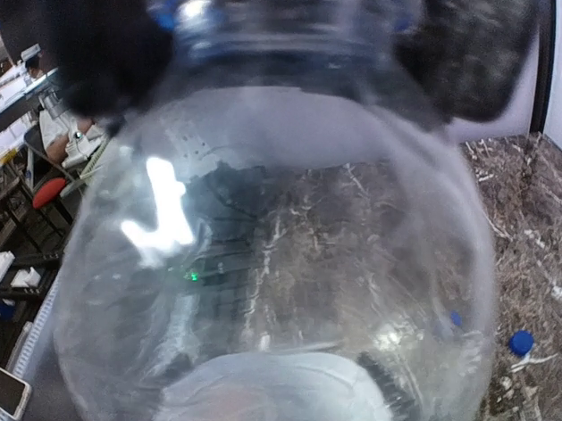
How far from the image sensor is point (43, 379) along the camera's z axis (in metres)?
0.378

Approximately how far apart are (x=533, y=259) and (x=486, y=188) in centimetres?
17.0

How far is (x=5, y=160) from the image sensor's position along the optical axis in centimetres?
202.6

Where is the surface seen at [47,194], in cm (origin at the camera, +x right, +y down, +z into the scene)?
(-169.3, -11.7, 178.2)

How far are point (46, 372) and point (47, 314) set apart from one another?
5.99 inches

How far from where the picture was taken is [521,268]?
0.343m

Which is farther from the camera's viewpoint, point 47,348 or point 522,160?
point 522,160

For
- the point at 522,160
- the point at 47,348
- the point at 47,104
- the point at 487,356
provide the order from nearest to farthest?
the point at 487,356
the point at 47,348
the point at 522,160
the point at 47,104

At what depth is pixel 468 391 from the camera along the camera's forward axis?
0.847 feet

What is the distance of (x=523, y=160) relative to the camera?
1.632ft

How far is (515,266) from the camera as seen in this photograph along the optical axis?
0.350 meters

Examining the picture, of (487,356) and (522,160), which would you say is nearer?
(487,356)

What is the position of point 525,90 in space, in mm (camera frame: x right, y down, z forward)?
(595, -290, 540)

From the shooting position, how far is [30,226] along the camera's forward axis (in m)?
2.308

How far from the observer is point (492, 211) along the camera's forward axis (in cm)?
43.4

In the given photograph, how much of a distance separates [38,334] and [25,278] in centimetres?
22.8

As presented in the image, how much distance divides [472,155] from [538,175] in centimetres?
15.1

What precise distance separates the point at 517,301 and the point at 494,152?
0.361 m

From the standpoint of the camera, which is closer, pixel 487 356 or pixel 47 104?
pixel 487 356

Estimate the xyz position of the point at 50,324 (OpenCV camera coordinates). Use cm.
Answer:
(-47.7, 23.7, 48.0)

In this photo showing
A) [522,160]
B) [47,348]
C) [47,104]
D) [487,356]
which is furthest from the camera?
[47,104]

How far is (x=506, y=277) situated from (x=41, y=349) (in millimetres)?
814

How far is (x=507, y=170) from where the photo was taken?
49.2 centimetres
